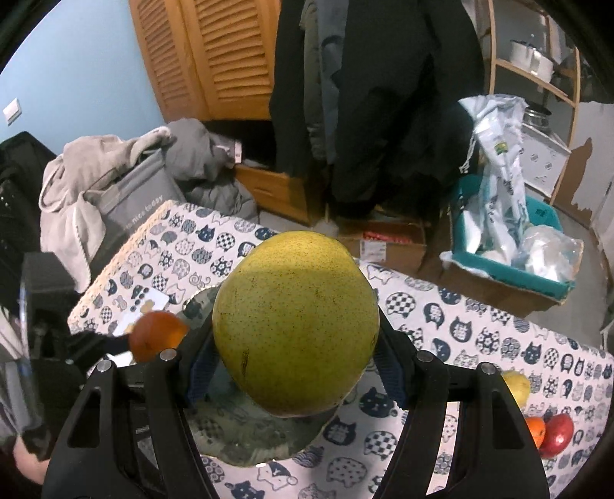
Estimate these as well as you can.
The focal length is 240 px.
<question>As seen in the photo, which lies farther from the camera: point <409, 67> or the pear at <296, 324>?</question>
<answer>point <409, 67></answer>
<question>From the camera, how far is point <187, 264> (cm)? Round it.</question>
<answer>40</answer>
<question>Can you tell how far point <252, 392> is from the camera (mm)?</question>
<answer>75</answer>
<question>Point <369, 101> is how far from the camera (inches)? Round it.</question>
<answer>13</answer>
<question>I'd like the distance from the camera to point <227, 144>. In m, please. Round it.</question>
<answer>0.84</answer>
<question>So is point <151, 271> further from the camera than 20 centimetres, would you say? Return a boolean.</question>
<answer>True</answer>
